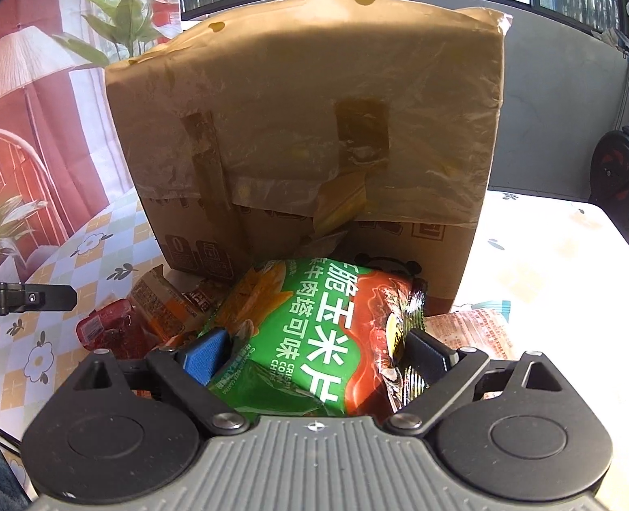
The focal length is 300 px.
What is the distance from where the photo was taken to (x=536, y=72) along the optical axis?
0.946 metres

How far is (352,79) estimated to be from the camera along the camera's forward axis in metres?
0.132

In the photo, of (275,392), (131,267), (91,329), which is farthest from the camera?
(131,267)

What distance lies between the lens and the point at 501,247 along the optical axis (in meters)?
0.292

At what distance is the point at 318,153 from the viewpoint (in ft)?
0.547

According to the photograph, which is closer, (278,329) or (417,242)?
(278,329)

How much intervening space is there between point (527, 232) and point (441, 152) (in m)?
0.261

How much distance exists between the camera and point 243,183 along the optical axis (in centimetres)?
19.7

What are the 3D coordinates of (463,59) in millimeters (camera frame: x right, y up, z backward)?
(68, 91, -106)

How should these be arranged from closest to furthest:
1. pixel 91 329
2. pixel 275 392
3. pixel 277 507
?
pixel 277 507 → pixel 275 392 → pixel 91 329

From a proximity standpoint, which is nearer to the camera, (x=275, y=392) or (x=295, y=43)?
(x=275, y=392)

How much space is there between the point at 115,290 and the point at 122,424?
1.045ft

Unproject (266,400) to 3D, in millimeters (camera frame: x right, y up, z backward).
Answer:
(-16, -49, -95)

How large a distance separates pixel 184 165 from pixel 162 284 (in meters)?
0.111

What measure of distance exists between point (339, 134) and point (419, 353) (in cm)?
11.7

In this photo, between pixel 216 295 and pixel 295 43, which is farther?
pixel 216 295

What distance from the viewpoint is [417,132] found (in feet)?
0.457

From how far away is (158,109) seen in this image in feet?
0.594

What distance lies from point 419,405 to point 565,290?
28.7 centimetres

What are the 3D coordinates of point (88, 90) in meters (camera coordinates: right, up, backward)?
(-0.454, 0.334, -0.413)

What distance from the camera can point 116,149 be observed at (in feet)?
1.743

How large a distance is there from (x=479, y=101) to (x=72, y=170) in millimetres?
645

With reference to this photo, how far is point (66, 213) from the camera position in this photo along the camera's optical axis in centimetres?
44.0
